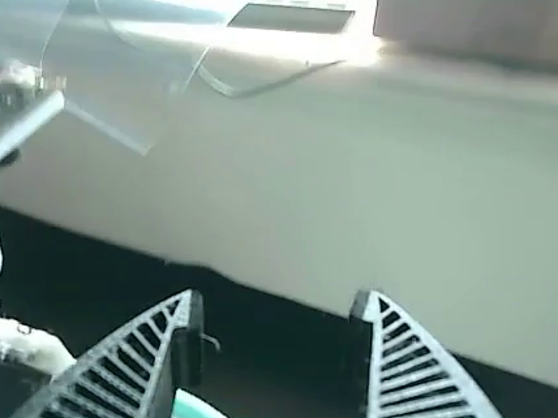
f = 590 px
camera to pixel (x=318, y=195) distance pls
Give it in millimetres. roughly 473 mm
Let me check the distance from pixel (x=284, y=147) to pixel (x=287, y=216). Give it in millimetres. roughly 64 mm
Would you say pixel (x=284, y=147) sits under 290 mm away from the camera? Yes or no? no
